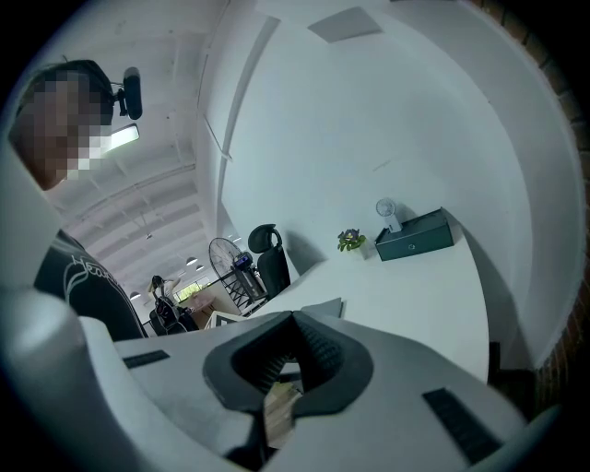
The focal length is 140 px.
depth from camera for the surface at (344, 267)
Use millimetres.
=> 592 mm
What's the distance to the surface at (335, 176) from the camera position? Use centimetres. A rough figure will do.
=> 59 cm
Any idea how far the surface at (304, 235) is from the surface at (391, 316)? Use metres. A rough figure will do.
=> 0.73 m
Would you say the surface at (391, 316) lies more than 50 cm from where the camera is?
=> no
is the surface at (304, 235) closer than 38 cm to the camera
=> no
